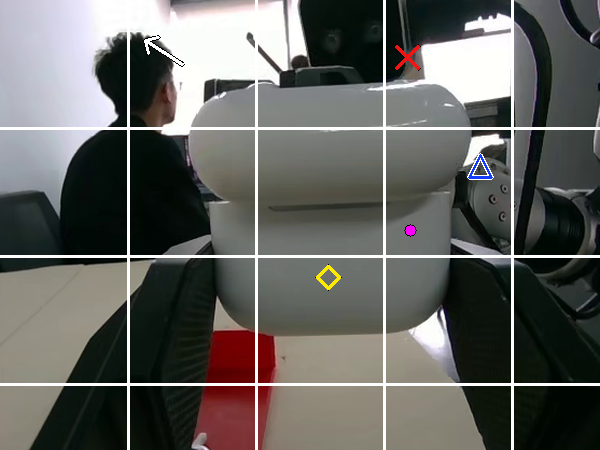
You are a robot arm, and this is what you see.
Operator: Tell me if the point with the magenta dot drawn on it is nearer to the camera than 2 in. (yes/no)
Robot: No.
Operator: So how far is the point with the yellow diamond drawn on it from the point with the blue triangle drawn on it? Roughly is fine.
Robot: About 9 in.
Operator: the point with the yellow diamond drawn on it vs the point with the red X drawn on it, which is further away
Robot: The point with the red X drawn on it.
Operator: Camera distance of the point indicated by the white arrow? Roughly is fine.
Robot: About 41 in.
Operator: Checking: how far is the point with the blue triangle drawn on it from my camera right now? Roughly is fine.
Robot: About 11 in.
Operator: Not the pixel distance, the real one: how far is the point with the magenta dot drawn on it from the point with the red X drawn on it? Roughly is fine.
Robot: About 5 in.
